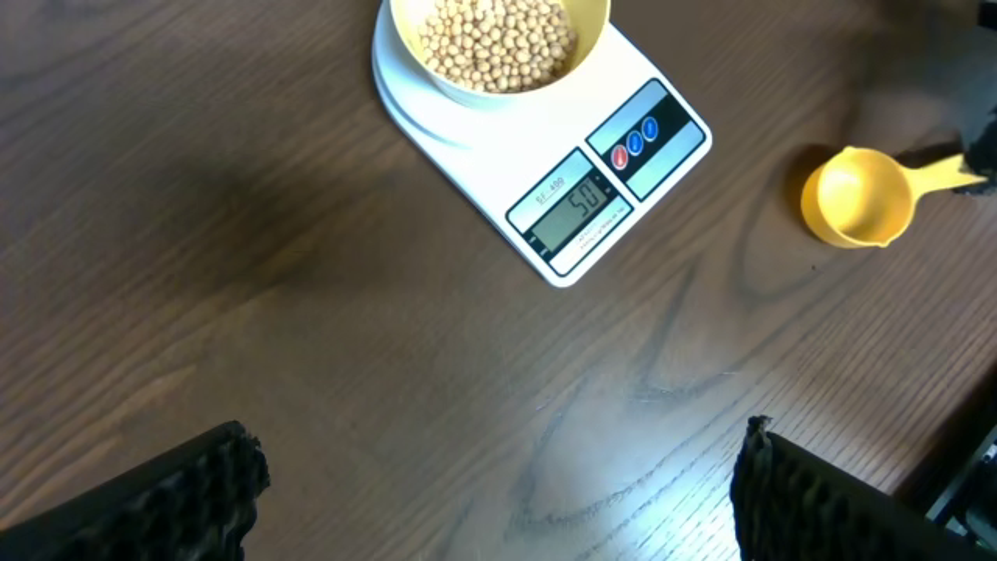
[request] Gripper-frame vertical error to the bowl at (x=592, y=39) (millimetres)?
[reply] Up 69 millimetres
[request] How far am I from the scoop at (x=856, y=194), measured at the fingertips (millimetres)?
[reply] 375 millimetres
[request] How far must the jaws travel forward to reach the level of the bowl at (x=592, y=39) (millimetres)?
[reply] 238 millimetres
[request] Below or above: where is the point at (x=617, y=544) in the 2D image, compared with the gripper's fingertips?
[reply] Below
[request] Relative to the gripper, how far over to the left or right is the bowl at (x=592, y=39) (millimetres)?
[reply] Right 50 millimetres
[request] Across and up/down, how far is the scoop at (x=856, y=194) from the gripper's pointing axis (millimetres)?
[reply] Right 251 millimetres; down 29 millimetres
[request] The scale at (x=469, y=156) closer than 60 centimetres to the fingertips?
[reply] Yes
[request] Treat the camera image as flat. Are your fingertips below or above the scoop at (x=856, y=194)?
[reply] Below
